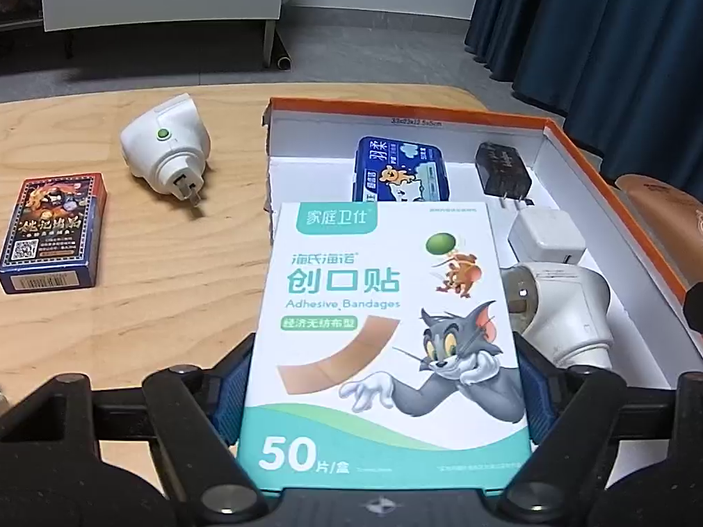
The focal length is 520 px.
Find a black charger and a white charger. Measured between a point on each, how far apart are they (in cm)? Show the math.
Black charger: at (501, 167), depth ≈ 38.6 cm
White charger: at (546, 233), depth ≈ 32.0 cm
Offset in the image plane ≈ 5.1 cm
Depth offset = 38.6 - 32.0 = 6.6 cm
Total distance = √(offset in the image plane² + depth offset²) = √(5.1² + 6.6²) = 8.3 cm
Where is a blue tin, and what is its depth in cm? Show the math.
Location: (400, 167)
Edge pixels: (353, 169), (445, 171)
Size in the image = √((445 - 353)² + (171 - 169)²) = 92 px
Actual size ≈ 6.1 cm
Distance from the camera = focal length · actual size / size in the image = 520 · 6.1 / 92 = 34.5 cm
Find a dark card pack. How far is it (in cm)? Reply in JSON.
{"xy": [53, 233], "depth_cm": 25.8}
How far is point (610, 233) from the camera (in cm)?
34.0
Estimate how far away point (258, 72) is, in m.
1.378
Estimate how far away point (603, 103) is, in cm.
129.6
